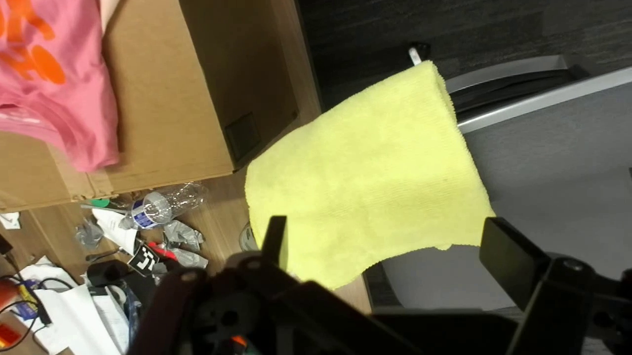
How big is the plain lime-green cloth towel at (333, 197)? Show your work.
Actual span ~ 16.4 cm
Opposite edges: (252, 229), (466, 148)
Apparent span = sqrt((466 - 252)**2 + (229 - 148)**2) = 229 px
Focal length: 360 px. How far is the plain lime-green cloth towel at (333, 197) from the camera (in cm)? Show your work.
Depth = focal length * actual span / apparent span = 360 * 16.4 / 229 = 25.8 cm
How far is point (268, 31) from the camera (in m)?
0.520
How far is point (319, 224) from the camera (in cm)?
26.4
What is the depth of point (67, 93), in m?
0.360
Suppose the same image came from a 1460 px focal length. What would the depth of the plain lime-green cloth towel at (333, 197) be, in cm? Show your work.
Depth = focal length * actual span / apparent span = 1460 * 16.4 / 229 = 104.6 cm
